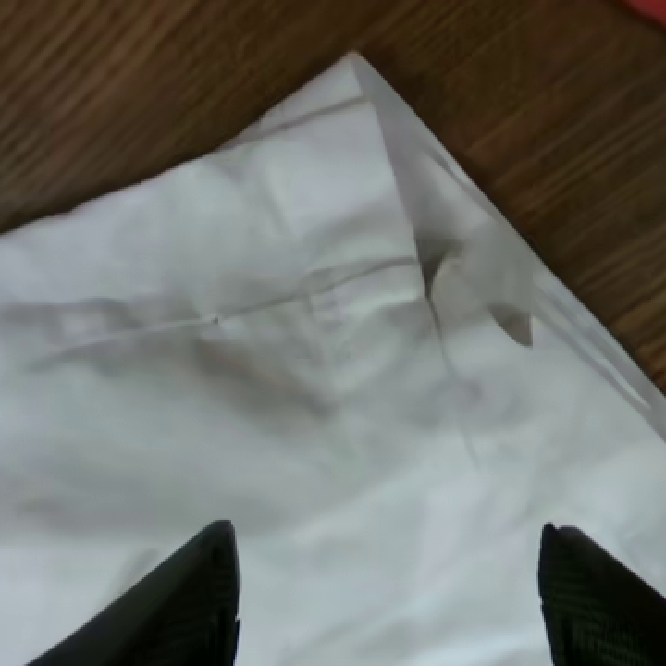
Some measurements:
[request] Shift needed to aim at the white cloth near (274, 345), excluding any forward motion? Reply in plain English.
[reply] The lateral and vertical move bringing the gripper in line with the white cloth is 0.03 meters to the left and 0.00 meters up.
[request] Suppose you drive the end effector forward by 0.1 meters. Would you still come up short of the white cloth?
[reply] no
